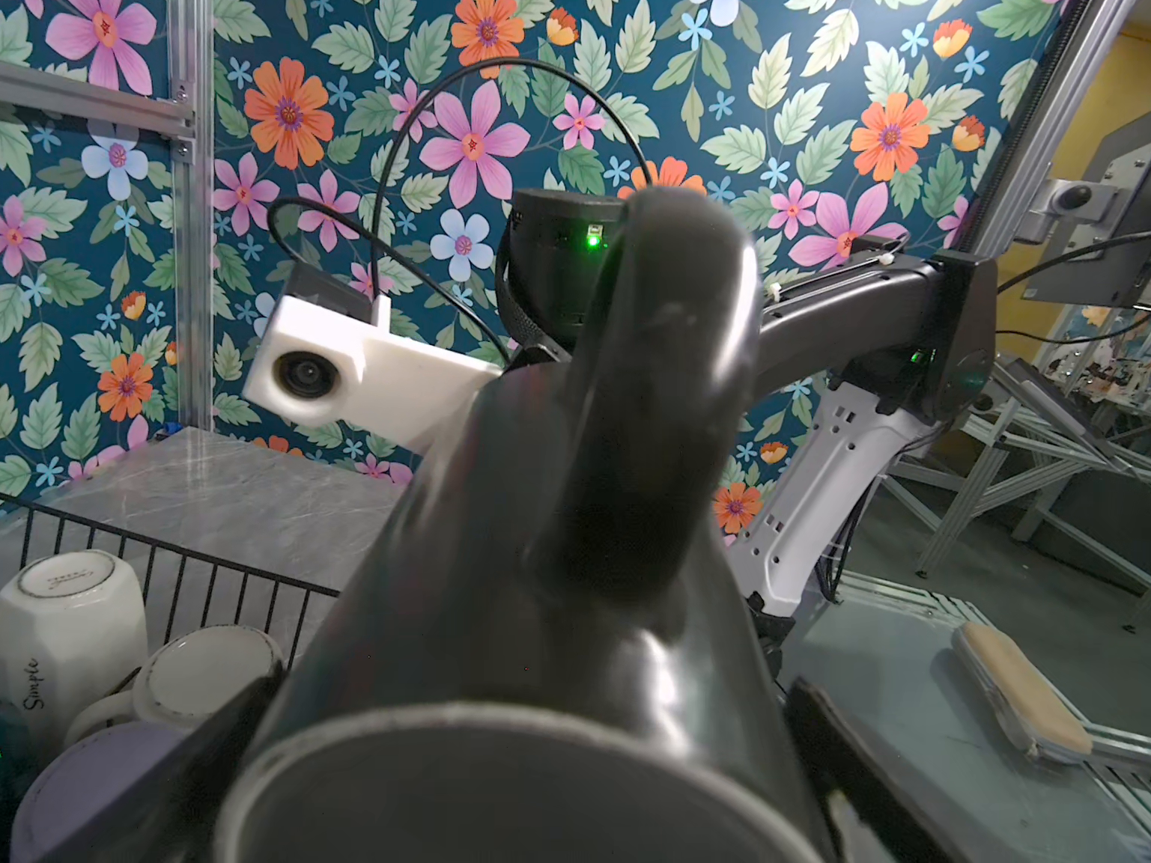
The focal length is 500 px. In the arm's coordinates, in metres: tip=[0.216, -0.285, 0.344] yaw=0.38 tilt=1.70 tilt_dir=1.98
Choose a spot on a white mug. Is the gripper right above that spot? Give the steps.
White mug: pixel (213, 662)
Spot straight below the gripper: (532, 709)
Gap right in the image ~ -0.172 m
Gap up in the image ~ 0.190 m
Image right, in the arm's axes = (cos(yaw), sin(yaw)) = (cos(0.38), sin(0.38)) = (0.929, 0.371)
Image up, in the arm's axes = (-sin(yaw), cos(yaw)) = (-0.371, 0.929)
Move = gap right * image right + gap up * image up = -0.172 * (0.929, 0.371) + 0.190 * (-0.371, 0.929) = (-0.230, 0.113) m
New position = tip + move = (0.216, -0.285) + (-0.230, 0.113) = (-0.014, -0.172) m
Length of the move = sqrt((-0.230)**2 + 0.113**2) = 0.256 m
Lined up (within 0.02 m)? 0.256 >= 0.02, so no
